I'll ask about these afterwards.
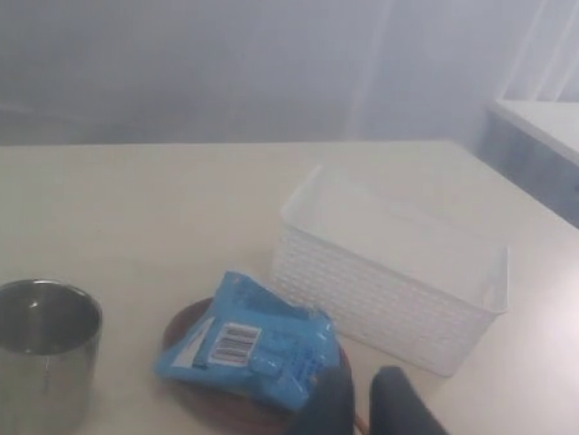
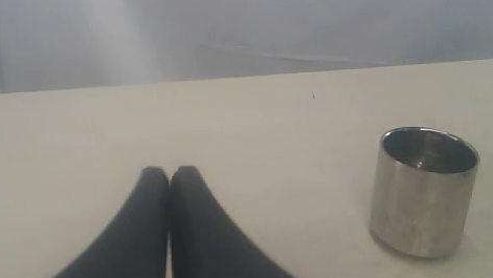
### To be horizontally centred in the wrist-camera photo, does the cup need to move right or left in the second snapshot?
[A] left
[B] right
A

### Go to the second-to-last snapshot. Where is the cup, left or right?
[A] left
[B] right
A

